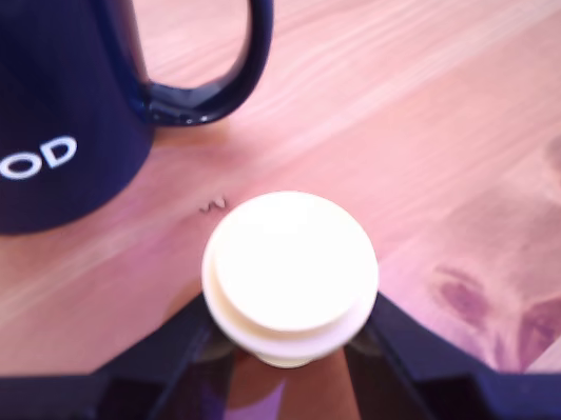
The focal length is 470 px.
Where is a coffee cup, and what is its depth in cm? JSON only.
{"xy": [22, 78], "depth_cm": 9.9}
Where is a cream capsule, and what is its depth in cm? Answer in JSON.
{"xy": [290, 275], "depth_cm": 9.8}
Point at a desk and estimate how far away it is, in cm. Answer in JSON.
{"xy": [476, 78], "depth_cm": 19.2}
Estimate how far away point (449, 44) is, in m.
0.20
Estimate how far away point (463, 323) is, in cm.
13.7
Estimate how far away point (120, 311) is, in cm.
13.3
